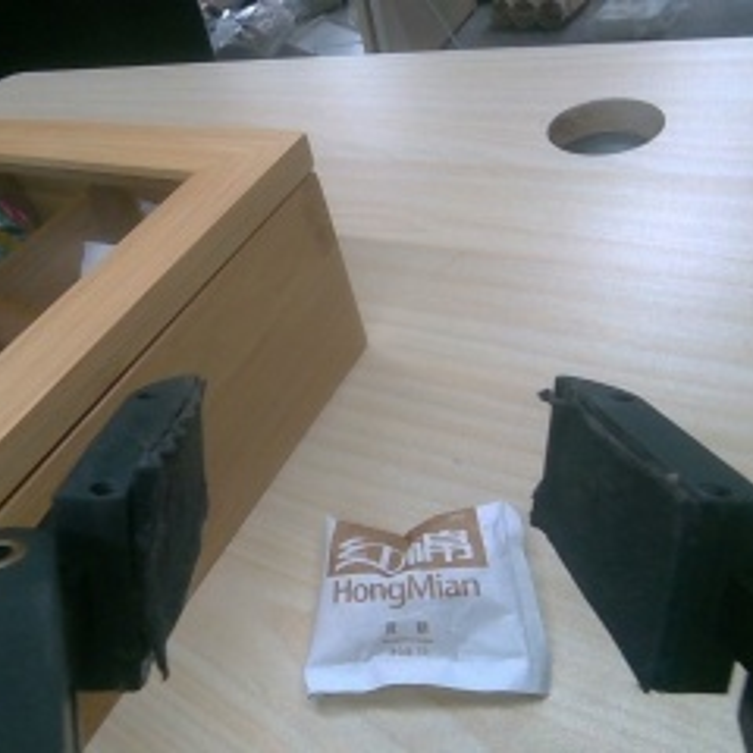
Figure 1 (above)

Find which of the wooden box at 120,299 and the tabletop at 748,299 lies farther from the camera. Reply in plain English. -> The tabletop lies farther out.
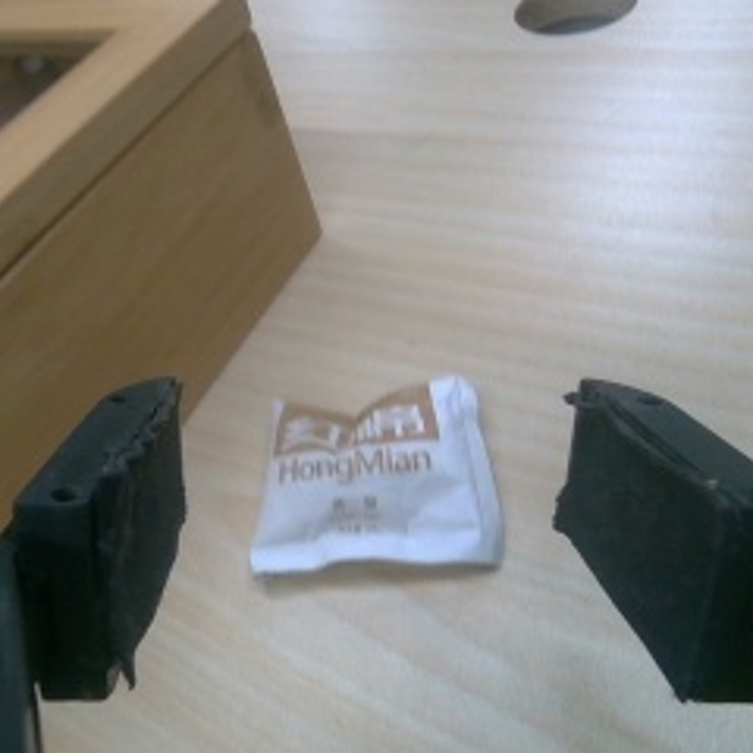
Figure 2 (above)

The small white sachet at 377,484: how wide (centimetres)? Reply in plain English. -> Probably around 5.3 centimeters.
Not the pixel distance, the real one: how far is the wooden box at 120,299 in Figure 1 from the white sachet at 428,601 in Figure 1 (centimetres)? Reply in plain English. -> 10.4 centimeters
